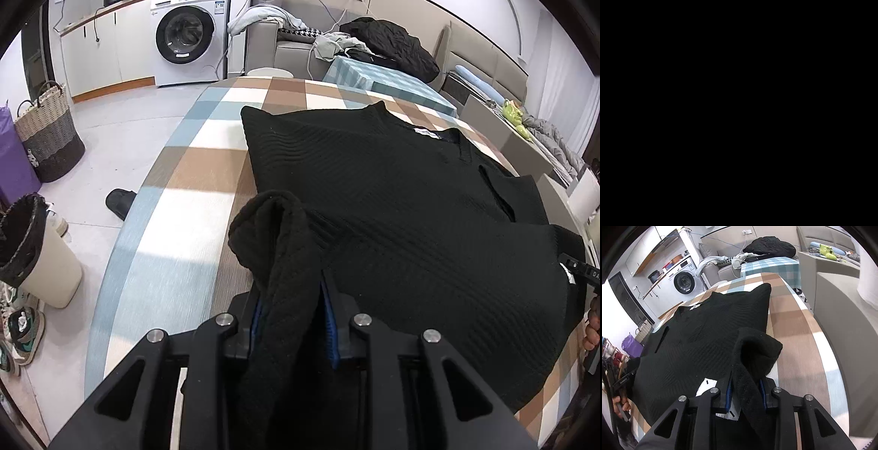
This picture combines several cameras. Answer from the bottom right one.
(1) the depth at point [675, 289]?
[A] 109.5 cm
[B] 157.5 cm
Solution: B
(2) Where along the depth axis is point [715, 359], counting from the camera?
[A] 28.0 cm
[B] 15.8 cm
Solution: B
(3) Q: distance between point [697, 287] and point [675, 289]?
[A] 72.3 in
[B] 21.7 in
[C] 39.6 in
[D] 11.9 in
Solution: B
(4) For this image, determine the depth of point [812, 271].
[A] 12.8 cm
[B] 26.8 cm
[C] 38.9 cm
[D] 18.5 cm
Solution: C
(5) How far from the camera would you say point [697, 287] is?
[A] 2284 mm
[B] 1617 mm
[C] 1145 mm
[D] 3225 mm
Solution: B
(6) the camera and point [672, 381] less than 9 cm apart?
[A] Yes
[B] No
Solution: B
